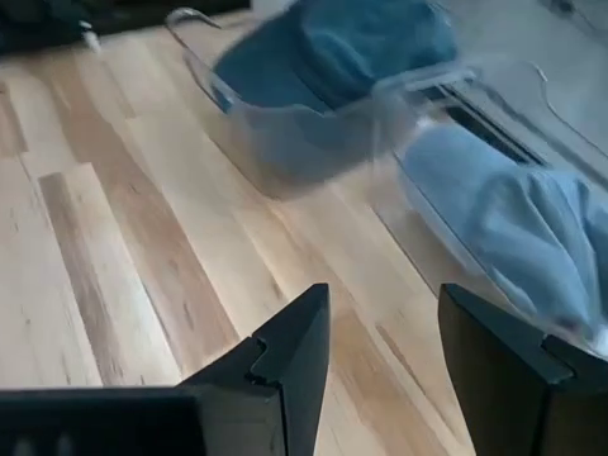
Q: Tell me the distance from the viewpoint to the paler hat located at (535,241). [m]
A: 0.258
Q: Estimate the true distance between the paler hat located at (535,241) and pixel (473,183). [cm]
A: 6.3
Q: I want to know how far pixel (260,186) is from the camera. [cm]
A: 39.4
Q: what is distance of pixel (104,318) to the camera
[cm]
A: 31.2
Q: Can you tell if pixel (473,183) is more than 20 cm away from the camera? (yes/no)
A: yes
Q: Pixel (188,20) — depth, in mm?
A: 578
